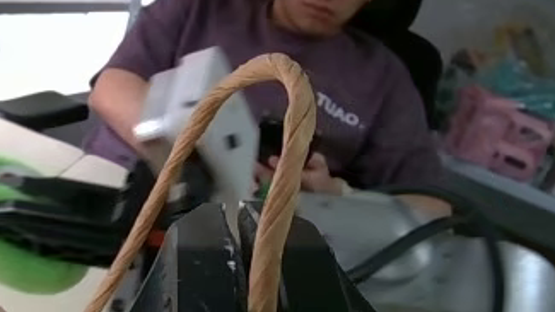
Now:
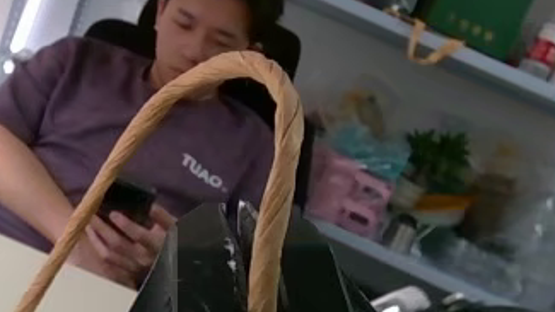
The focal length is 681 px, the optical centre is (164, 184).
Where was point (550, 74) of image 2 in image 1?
out of view
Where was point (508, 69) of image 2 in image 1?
out of view
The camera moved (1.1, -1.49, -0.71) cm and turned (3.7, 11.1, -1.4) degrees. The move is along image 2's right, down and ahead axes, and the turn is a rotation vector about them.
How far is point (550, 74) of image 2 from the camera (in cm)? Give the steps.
Match in image 1: out of view, so can't triangulate
Depth by eye ≈ 146.8 cm
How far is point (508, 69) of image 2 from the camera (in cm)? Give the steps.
Match in image 1: out of view, so can't triangulate
Depth by eye ≈ 139.9 cm
